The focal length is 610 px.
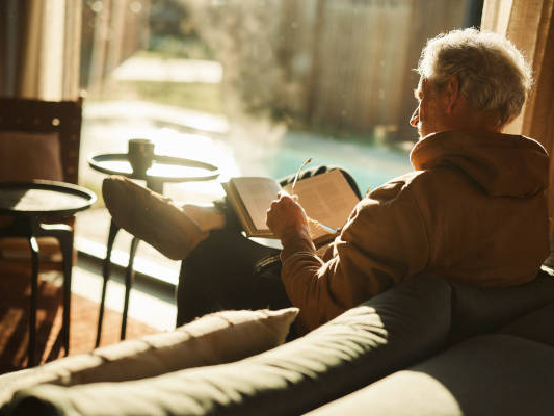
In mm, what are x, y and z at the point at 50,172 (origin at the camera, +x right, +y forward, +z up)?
(-994, 2690, 157)

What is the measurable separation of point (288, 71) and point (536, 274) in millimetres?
6283

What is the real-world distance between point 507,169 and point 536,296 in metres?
0.28

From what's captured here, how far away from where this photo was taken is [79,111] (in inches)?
108

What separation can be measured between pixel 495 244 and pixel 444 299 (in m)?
0.25

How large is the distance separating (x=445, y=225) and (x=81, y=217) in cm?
352

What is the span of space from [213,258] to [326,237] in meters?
0.33

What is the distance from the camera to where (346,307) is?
1171 mm

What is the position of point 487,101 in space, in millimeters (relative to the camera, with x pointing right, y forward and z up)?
(422, 1206, 213)

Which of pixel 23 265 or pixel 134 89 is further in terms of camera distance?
pixel 134 89

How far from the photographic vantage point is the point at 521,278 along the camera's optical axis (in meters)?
1.22

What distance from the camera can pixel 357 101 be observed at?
6647 millimetres

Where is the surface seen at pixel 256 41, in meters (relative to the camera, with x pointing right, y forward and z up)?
(-0.22, 6.42, 1.76)

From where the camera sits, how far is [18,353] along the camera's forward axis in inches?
85.6

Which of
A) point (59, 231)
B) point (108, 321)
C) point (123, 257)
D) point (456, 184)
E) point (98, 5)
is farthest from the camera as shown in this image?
point (98, 5)

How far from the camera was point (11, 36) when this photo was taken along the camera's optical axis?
3364 mm

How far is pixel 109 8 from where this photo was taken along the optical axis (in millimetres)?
5286

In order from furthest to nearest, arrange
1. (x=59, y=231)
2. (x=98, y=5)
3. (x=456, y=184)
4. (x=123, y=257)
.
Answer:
1. (x=98, y=5)
2. (x=123, y=257)
3. (x=59, y=231)
4. (x=456, y=184)

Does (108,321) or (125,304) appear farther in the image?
(108,321)

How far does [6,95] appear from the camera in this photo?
3.40 metres

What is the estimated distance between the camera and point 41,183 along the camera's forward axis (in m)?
2.13

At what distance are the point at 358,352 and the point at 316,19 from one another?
6113mm

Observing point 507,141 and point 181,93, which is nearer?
point 507,141
